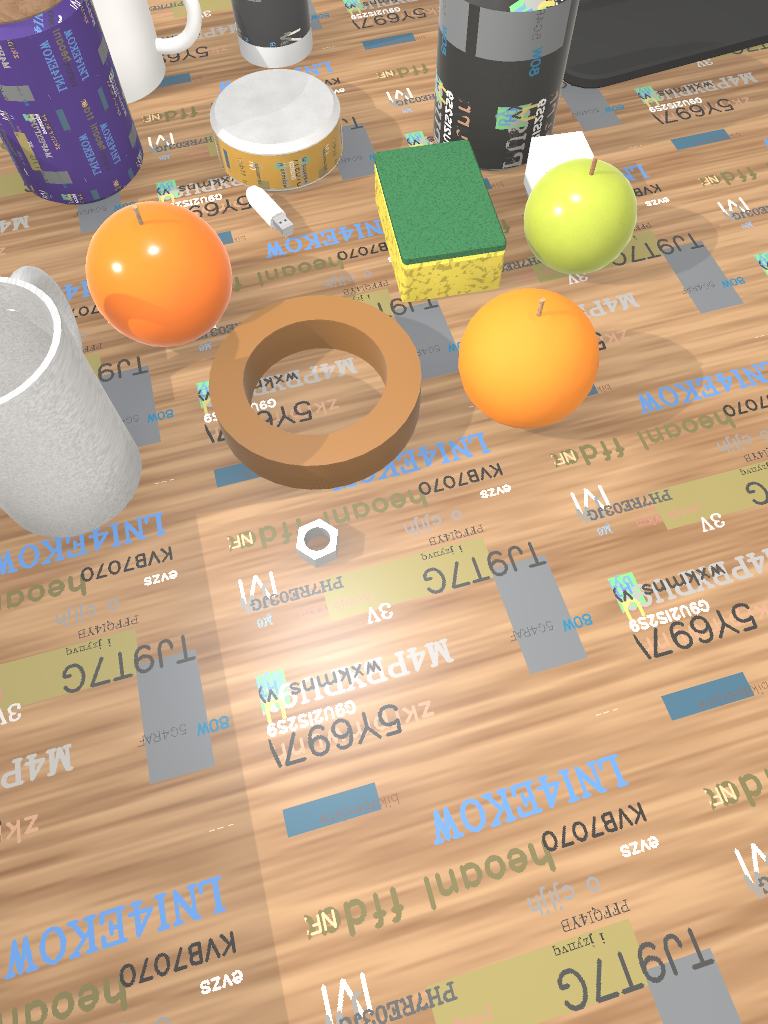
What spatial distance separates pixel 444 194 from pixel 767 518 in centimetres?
25.4

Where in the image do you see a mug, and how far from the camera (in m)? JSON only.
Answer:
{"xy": [56, 418], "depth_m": 0.304}

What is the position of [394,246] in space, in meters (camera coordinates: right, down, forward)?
(0.006, -0.156, 0.428)

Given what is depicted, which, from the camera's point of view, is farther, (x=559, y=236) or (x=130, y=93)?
(x=130, y=93)

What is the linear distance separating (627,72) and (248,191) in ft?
0.951

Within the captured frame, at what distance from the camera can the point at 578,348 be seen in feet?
1.137

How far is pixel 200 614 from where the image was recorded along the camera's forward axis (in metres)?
0.349

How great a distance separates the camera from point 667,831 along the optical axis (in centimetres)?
30.3

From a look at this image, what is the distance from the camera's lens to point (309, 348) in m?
0.422

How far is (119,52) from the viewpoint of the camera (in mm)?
501

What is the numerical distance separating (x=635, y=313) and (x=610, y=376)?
2.00 inches

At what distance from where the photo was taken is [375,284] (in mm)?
446

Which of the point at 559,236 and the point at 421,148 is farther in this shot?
the point at 421,148

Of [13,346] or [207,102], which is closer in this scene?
[13,346]

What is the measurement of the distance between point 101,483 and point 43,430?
0.174 feet

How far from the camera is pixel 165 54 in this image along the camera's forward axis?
1.750ft

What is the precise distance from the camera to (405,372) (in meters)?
0.384

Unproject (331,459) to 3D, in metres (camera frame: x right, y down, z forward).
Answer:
(-0.026, -0.026, 0.360)
